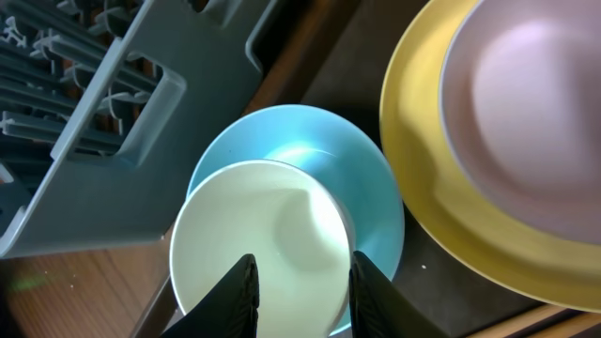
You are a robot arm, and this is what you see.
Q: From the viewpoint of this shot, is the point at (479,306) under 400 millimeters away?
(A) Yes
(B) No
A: (A) Yes
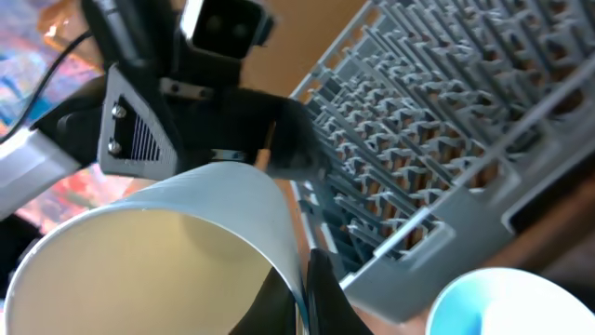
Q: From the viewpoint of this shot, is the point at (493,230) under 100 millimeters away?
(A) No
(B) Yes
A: (A) No
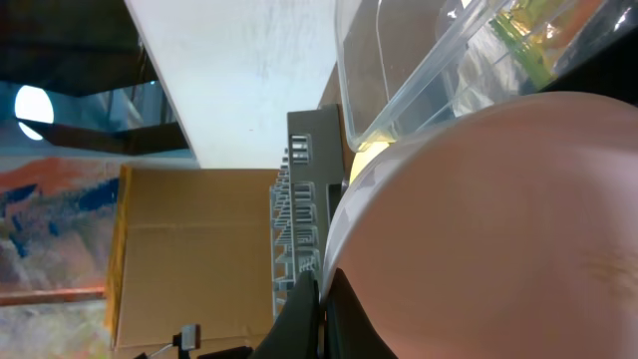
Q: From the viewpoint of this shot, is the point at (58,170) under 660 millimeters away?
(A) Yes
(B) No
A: (B) No
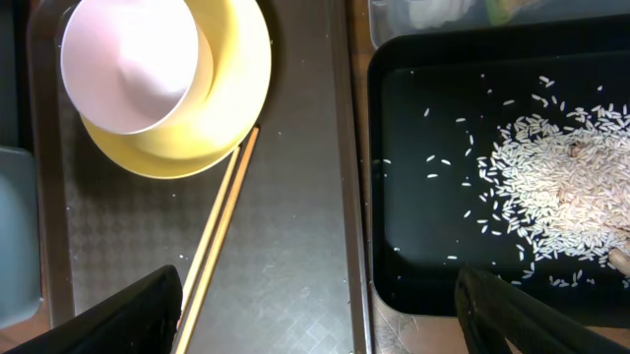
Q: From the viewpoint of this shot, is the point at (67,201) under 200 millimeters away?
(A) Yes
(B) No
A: (B) No
